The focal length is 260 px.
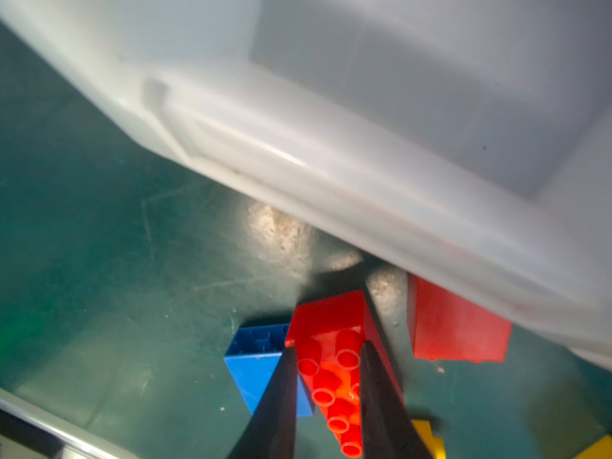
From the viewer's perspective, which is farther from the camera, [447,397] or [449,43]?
[447,397]

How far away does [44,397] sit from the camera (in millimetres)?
186

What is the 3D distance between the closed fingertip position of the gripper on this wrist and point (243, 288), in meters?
0.04

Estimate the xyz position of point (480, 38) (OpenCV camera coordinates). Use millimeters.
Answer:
(48, -50, 66)

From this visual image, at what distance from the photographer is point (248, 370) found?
0.368ft

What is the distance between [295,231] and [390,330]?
60 mm

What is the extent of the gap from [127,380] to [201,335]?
66 millimetres

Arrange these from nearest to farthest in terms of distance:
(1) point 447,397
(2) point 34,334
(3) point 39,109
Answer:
(3) point 39,109 → (1) point 447,397 → (2) point 34,334

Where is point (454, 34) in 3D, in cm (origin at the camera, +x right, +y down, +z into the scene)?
(4.1, -5.1, 6.7)

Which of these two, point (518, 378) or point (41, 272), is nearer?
point (518, 378)

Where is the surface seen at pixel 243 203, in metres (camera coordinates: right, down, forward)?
(-0.024, -0.010, 0.102)

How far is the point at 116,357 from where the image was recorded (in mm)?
156

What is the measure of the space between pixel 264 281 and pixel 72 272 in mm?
96

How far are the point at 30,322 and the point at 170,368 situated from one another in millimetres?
81

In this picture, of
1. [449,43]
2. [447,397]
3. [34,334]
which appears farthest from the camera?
[34,334]

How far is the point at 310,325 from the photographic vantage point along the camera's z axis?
9.7 cm

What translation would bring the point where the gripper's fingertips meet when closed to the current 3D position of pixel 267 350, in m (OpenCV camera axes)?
(-0.020, 0.000, 0.013)

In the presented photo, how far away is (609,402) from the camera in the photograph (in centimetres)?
11.1

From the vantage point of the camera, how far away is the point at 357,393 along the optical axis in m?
0.09

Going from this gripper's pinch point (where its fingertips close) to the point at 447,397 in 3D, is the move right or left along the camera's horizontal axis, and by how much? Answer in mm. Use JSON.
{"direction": "right", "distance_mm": 65}

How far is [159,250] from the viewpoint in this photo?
11.9 cm

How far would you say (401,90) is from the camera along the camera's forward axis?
0.243 ft

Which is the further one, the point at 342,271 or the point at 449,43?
the point at 342,271

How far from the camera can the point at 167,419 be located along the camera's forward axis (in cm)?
17.4

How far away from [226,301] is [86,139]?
0.270 feet

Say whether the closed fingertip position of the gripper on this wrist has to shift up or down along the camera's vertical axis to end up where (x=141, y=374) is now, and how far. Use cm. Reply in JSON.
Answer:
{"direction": "down", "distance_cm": 3.2}
